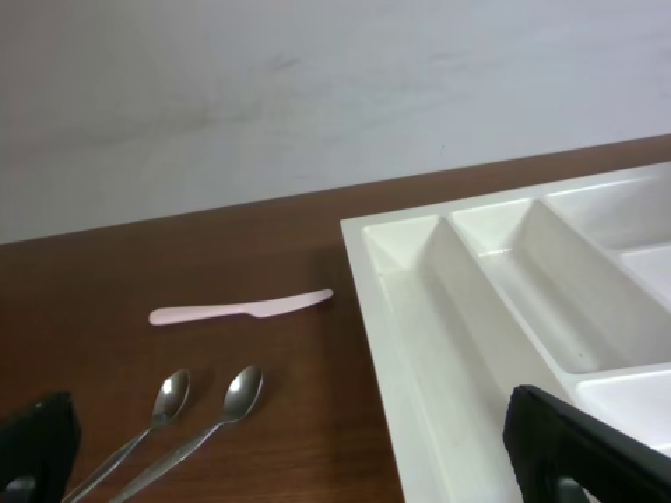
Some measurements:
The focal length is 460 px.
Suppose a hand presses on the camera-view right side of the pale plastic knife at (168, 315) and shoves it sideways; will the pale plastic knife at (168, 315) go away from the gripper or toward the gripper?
Away from the gripper.
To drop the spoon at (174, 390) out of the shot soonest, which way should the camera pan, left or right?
Right.
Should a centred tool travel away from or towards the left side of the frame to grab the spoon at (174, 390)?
Towards.
